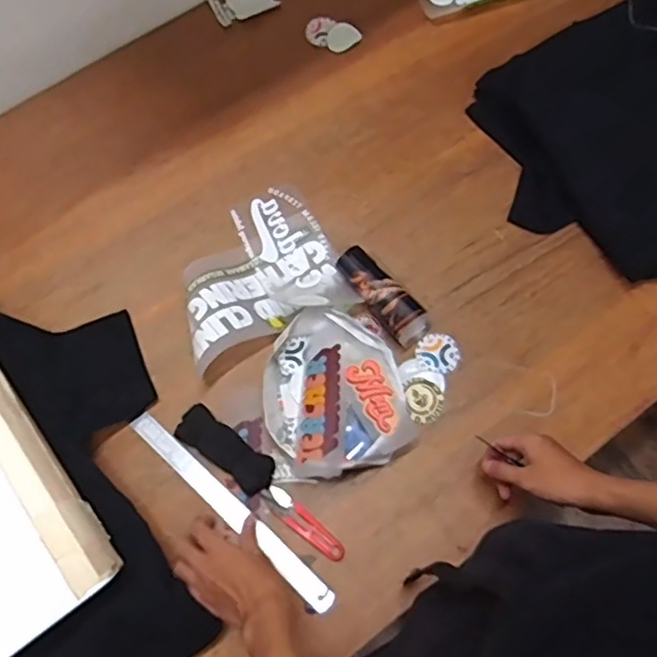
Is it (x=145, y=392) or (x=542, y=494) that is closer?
(x=542, y=494)

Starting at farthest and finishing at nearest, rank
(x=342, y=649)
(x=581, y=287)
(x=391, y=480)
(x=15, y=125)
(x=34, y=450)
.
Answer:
(x=15, y=125) → (x=581, y=287) → (x=391, y=480) → (x=342, y=649) → (x=34, y=450)

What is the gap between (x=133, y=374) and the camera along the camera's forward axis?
0.805 meters

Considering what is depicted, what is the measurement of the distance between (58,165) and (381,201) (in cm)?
48.5

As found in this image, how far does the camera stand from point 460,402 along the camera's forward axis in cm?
79.8

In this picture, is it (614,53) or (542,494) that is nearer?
(542,494)

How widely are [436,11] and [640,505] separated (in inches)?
32.10

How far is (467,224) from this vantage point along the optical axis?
0.884m

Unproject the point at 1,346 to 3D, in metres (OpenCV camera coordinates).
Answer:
(-0.368, 0.020, 0.708)

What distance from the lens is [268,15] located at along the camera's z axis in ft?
3.345

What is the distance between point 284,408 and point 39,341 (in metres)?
0.318

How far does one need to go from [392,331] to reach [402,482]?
0.618 ft

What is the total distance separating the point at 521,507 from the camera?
0.736m

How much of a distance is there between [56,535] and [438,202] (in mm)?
632

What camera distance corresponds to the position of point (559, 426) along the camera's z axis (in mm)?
765

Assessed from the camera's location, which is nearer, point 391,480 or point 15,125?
point 391,480

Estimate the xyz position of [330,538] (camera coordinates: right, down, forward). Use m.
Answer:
(0.003, 0.246, 0.736)

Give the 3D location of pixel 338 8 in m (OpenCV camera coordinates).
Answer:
(0.016, -0.516, 1.017)

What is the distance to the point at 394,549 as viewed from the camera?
28.93 inches

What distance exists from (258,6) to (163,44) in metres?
0.166

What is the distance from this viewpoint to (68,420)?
28.24 inches

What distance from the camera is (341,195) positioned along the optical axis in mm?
904

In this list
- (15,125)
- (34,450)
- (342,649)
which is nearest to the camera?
(34,450)
